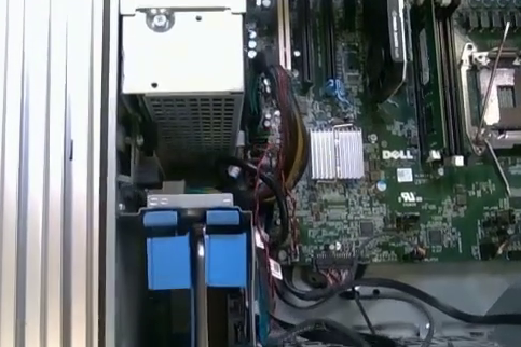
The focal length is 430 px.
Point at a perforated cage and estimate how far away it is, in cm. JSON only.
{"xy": [196, 125], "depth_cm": 26.4}
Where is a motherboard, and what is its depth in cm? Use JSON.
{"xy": [427, 74], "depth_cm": 35.7}
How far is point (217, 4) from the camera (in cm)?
22.2
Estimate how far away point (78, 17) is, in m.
0.402
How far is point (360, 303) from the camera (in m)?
0.351
